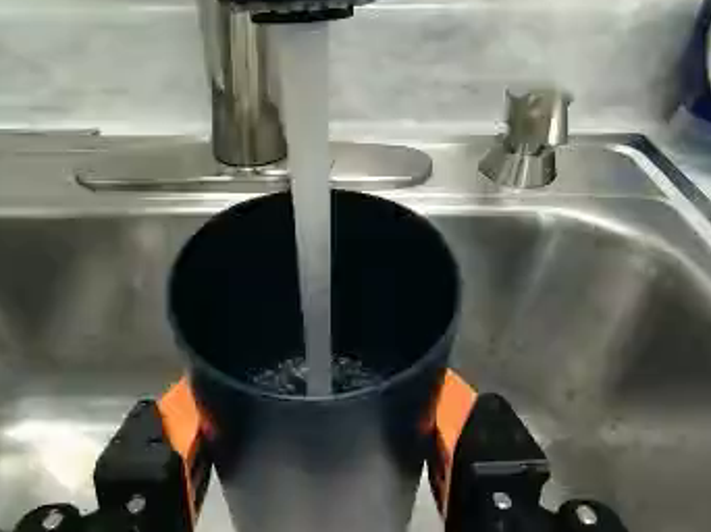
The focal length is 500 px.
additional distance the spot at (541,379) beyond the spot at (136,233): 6.3 centimetres
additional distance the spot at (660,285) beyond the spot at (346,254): 15.5 centimetres
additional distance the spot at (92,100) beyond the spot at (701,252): 8.7 centimetres
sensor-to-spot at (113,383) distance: 40.7 centimetres
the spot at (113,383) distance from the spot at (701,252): 43.9 centimetres
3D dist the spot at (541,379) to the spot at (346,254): 29.5 centimetres
